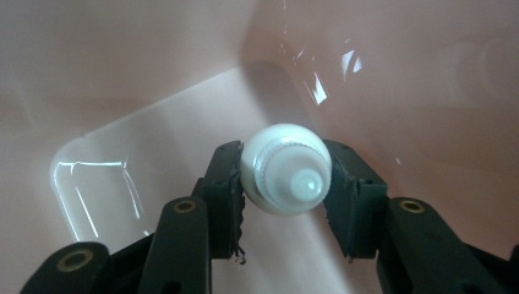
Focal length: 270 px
(1) After spinning the image half a turn, is the box located at 152,116 on the left-hand side?
Solution: No.
(2) Suppose I mirror this picture across its vertical axis. Would the box located at 152,116 then appear on the left or right?
Solution: Right.
